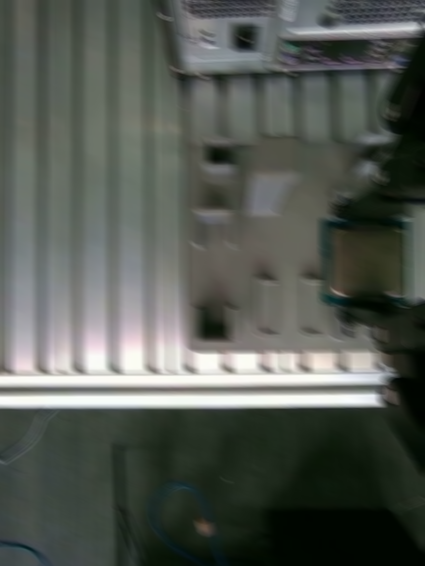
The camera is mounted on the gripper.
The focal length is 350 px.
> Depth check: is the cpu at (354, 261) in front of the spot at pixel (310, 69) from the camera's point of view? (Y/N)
Y
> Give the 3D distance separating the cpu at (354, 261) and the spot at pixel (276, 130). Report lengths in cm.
27.4
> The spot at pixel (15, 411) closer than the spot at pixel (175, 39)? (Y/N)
N
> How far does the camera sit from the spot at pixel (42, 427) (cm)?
123.6
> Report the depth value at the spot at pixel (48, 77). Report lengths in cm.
38.5
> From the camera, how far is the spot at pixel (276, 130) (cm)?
37.6
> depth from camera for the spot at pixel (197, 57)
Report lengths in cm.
36.4
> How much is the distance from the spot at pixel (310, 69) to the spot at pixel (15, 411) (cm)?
137.7
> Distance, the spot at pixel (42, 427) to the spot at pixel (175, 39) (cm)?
131.2
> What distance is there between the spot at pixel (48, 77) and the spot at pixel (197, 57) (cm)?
16.8
